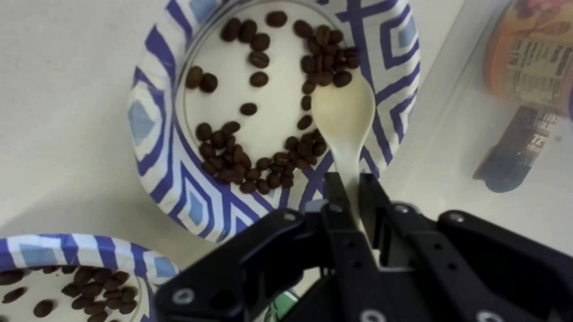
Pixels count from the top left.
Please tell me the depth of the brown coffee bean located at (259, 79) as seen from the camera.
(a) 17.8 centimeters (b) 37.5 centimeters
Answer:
(a)
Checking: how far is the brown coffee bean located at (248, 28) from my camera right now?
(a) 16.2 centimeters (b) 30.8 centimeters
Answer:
(a)
